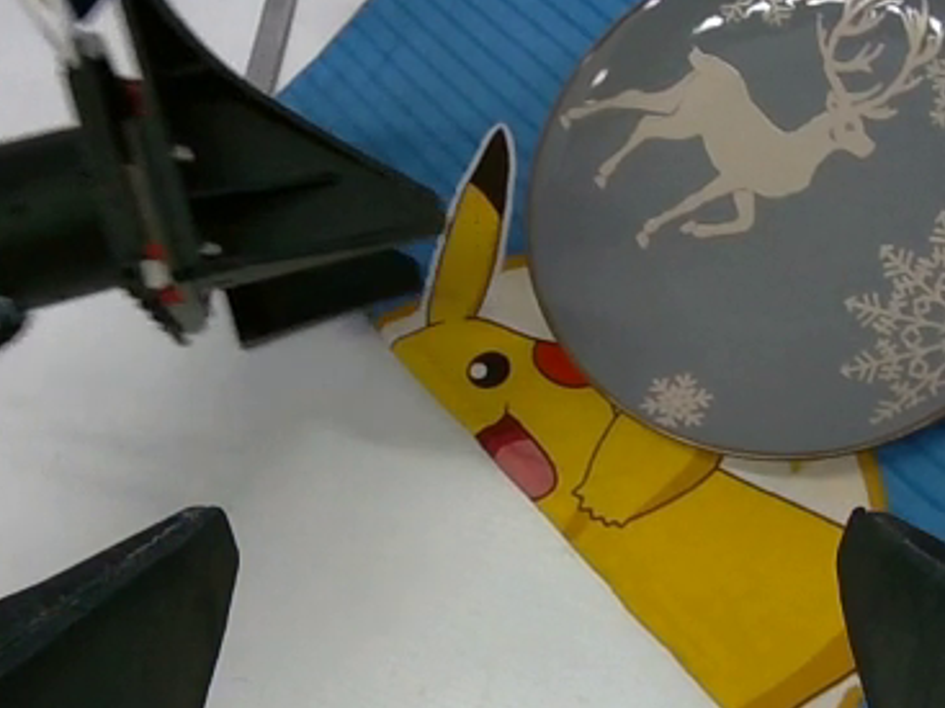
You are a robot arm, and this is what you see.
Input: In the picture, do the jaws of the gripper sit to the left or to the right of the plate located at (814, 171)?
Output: left
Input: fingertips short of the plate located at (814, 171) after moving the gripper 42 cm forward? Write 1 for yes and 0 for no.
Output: 0
